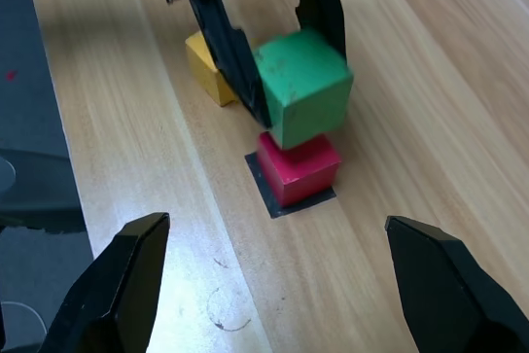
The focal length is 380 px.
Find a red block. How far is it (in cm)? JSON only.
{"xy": [301, 170], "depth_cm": 23.4}
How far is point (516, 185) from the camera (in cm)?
26.5
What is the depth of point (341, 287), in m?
0.24
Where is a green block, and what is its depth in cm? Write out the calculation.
Position in the image: (305, 75)
Edges: (289, 35), (321, 132)
Apparent size = √((321 - 289)² + (132 - 35)²) = 102 px
Physical size ≈ 5.3 cm
Distance from the camera = focal length · physical size / apparent size = 380 · 5.3 / 102 = 19.7 cm
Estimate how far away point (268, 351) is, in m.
0.23
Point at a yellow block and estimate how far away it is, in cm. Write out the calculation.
Position in the image: (206, 73)
Edges: (188, 38), (225, 104)
Apparent size = √((225 - 188)² + (104 - 38)²) = 76 px
Physical size ≈ 5.4 cm
Distance from the camera = focal length · physical size / apparent size = 380 · 5.4 / 76 = 27.0 cm
